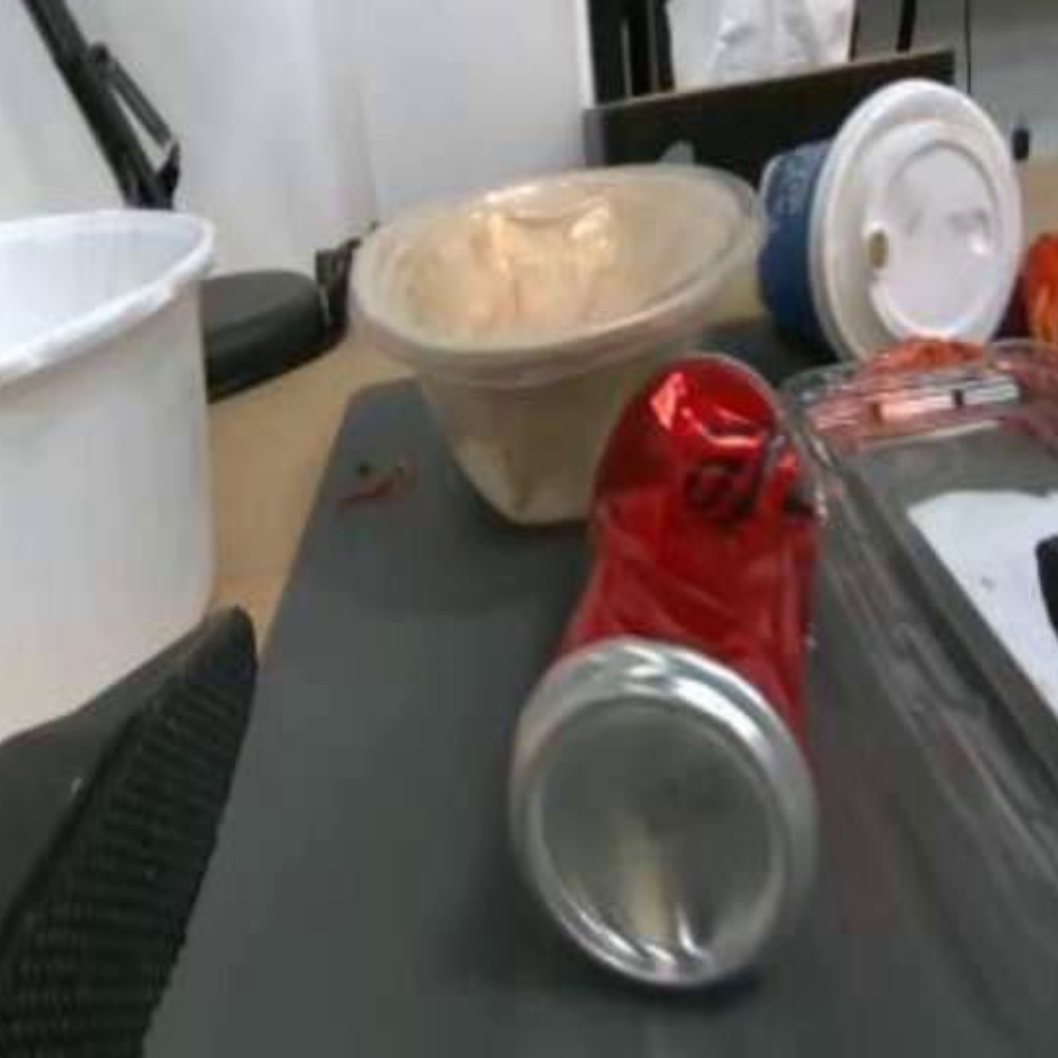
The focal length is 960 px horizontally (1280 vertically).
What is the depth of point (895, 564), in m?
0.260
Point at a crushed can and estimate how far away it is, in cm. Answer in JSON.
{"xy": [681, 671], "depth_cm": 15.6}
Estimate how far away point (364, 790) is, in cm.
23.6
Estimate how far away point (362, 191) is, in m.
0.662
